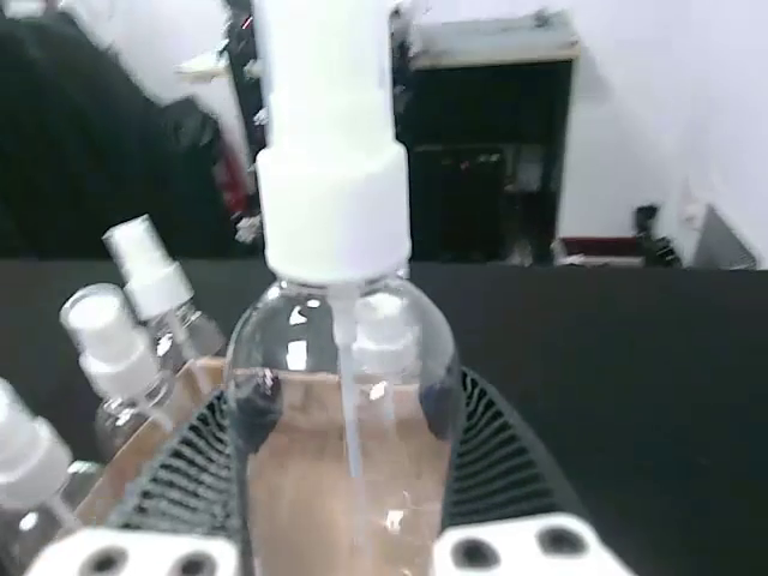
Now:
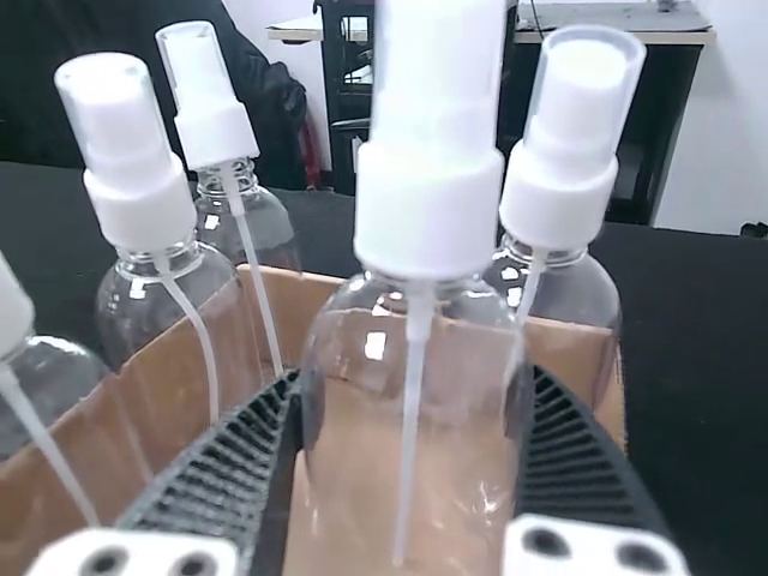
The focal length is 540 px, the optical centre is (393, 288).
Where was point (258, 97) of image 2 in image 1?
[175, 157]
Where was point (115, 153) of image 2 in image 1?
[102, 345]
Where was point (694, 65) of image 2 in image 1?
[574, 70]
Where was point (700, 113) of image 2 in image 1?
[586, 111]
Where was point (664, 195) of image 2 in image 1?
[566, 187]
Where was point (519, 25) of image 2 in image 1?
[412, 52]
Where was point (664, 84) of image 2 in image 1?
[551, 89]
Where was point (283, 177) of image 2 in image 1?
[210, 226]
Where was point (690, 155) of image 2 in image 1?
[583, 150]
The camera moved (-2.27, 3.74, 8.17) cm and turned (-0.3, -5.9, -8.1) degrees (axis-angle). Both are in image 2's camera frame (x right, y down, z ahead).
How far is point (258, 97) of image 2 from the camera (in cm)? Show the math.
Match in image 1: (175, 157)
Lens distortion: small
Corrected for the turn = (175, 157) rotated by (0.3, 5.9, 8.1) degrees = (257, 134)
Disparity in y = 134 − 97 = 37 px
Pixels from centre = 134 − 288 = -154 px
Depth = (focal length × move down − pixels from centre × move ahead) / disparity = (540 × 3.74 − (-154) × 8.17) / 37 = (2019.6 − (-1258.18)) / 37 = 3277.78 / 37 = 88.6 cm
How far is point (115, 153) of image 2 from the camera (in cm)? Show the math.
Match in image 1: (102, 345)
Lens distortion: small
Corrected for the turn = (102, 345) rotated by (0.3, 5.9, 8.1) degrees = (166, 304)
Disparity in y = 304 − 153 = 151 px
Pixels from centre = 304 − 288 = 16 px
Depth = (focal length × move down − pixels from centre × move ahead) / disparity = (540 × 3.74 − 16 × 8.17) / 151 = (2019.6 − 130.72) / 151 = 1888.88 / 151 = 12.5 cm
